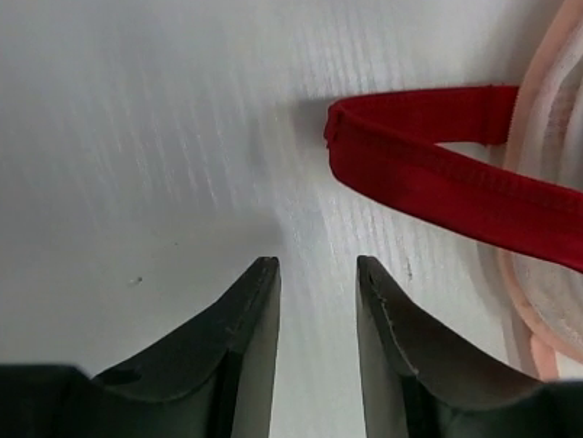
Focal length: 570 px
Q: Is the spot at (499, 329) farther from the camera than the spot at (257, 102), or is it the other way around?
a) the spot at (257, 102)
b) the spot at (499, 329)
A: b) the spot at (499, 329)
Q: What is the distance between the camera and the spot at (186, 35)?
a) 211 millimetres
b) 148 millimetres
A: b) 148 millimetres
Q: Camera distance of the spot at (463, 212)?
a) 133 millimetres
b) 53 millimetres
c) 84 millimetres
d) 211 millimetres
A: a) 133 millimetres
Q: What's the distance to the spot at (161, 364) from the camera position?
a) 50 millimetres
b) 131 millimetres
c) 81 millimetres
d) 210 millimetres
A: c) 81 millimetres
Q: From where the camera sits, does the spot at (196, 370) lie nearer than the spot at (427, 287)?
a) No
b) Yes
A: b) Yes
